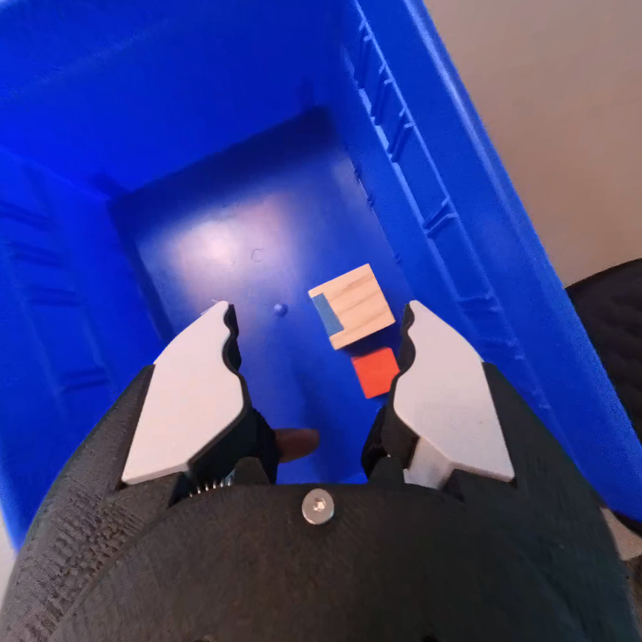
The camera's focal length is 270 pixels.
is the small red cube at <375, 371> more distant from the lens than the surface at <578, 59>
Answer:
nope
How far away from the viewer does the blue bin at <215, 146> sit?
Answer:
20.0 centimetres
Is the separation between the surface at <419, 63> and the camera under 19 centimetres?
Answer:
yep
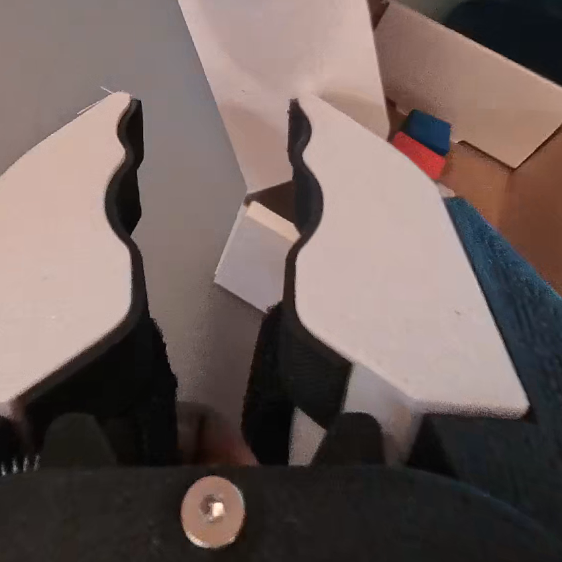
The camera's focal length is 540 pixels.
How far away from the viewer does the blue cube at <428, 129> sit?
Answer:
26.1 centimetres
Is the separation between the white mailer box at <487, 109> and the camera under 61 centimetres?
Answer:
yep
